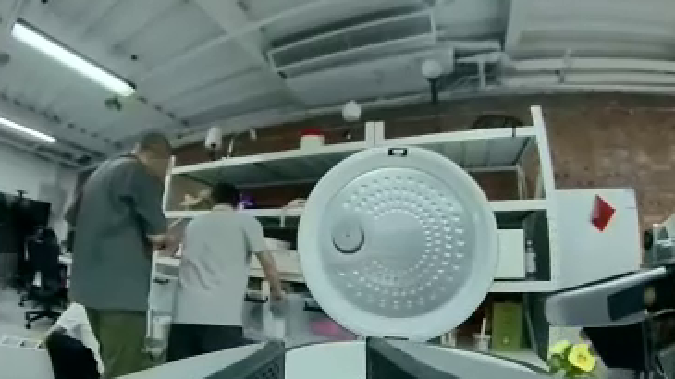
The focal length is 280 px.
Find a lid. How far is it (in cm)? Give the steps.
Position in the image: (394, 244)
Opposite edges: (297, 237), (499, 248)
Size in pixels = sqrt((499 - 297)^2 + (248 - 237)^2) = 202 px
True size: about 26.7 cm
Distance from the camera = focal length * true size / size in pixels = 280 * 26.7 / 202 = 37.0 cm
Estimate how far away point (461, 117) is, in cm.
212.3
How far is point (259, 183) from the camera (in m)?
2.66
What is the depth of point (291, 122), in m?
2.77
